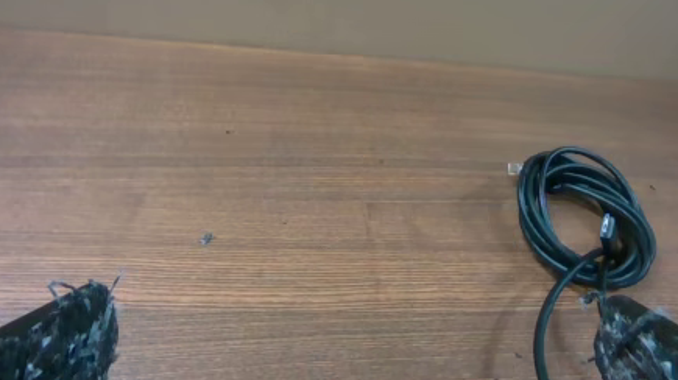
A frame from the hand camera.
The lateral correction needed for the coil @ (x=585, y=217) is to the right.
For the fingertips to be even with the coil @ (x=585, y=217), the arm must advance 10.9 in.
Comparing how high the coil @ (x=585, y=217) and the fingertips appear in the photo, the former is higher.
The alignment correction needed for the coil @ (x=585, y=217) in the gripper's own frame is 7.3 in right and 6.8 in down.
